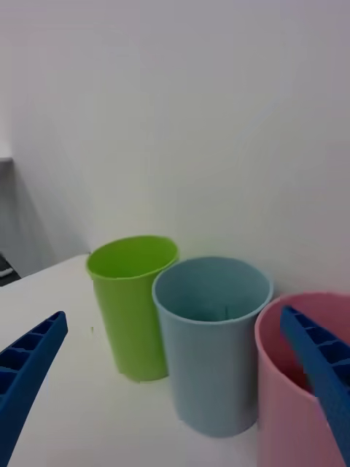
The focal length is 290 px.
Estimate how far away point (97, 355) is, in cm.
58.4
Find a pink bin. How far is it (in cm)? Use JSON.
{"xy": [289, 424], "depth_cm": 26.8}
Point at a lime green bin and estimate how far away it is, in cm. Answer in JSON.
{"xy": [123, 279], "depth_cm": 42.9}
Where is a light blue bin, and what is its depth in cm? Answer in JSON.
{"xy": [209, 303], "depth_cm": 48.5}
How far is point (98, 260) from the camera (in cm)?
52.2
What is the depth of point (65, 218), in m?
1.07
